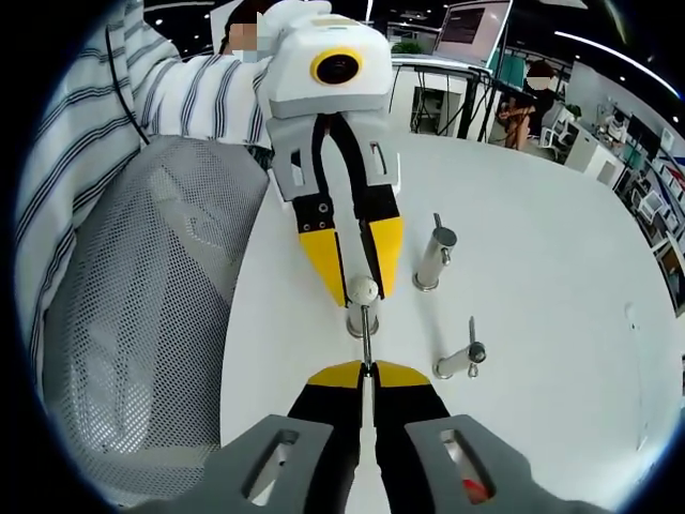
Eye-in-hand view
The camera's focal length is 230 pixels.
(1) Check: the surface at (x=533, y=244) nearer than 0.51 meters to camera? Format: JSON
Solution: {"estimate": true}
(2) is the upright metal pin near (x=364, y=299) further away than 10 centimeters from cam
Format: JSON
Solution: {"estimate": true}
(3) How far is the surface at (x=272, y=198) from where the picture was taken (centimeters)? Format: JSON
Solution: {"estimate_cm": 28.9}
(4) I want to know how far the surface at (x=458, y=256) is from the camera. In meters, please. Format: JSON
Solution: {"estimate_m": 0.228}
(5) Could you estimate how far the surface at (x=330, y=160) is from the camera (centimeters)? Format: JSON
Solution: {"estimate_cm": 34.3}
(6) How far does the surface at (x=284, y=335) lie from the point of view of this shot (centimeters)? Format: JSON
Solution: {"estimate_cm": 18.2}
